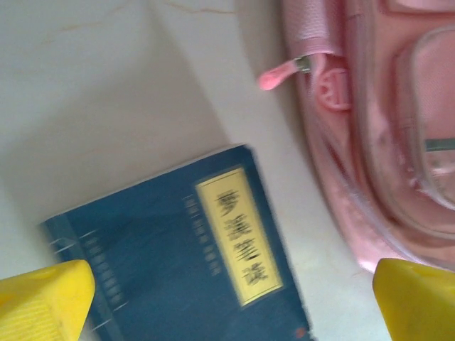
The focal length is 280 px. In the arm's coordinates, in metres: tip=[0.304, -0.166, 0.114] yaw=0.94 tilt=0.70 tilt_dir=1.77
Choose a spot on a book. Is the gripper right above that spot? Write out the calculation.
Book: pixel (171, 274)
Spot straight below the gripper: (162, 234)
Offset right in the image: about 0.006 m
Offset up in the image: about -0.025 m
Image right, in the arm's axes = (cos(yaw), sin(yaw)) = (cos(0.94), sin(0.94)) = (0.590, 0.808)
Image up, in the arm's axes = (-sin(yaw), cos(yaw)) = (-0.808, 0.590)
Move = offset right * image right + offset up * image up = 0.006 * (0.590, 0.808) + (-0.025) * (-0.808, 0.590) = (0.024, -0.010) m
New position = tip + move = (0.304, -0.166) + (0.024, -0.010) = (0.328, -0.176) m
Length of the move = sqrt(0.024^2 + (-0.010)^2) = 0.026 m
Lined up (within 0.02 m)? 0.026 >= 0.02, so no
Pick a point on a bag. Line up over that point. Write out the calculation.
Bag: pixel (377, 128)
Spot straight below the gripper: (162, 234)
Offset right in the image: about 0.159 m
Offset up in the image: about 0.070 m
Image right, in the arm's axes = (cos(yaw), sin(yaw)) = (cos(0.94), sin(0.94)) = (0.590, 0.808)
Image up, in the arm's axes = (-sin(yaw), cos(yaw)) = (-0.808, 0.590)
Move = offset right * image right + offset up * image up = 0.159 * (0.590, 0.808) + 0.070 * (-0.808, 0.590) = (0.037, 0.170) m
New position = tip + move = (0.304, -0.166) + (0.037, 0.170) = (0.341, 0.004) m
Length of the move = sqrt(0.037^2 + 0.170^2) = 0.174 m
Lined up before the move (within 0.02 m)? 0.174 >= 0.02, so no
